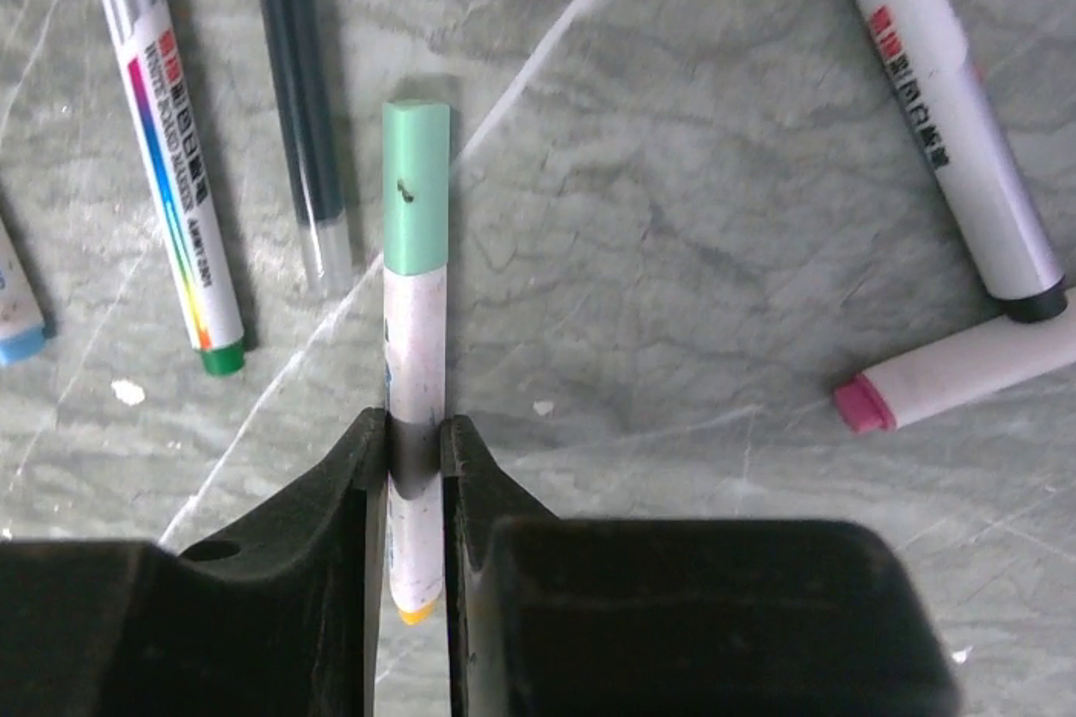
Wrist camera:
A gripper closing on the mint-green pen cap at pixel x=416, y=118 needs an opening of about 1 cm.
Along its longest axis, the mint-green pen cap at pixel x=416, y=118 measures 3 cm.
Of the blue cap at pixel x=19, y=347 and the mint-green pen cap at pixel x=416, y=118, the camera is closer to the mint-green pen cap.
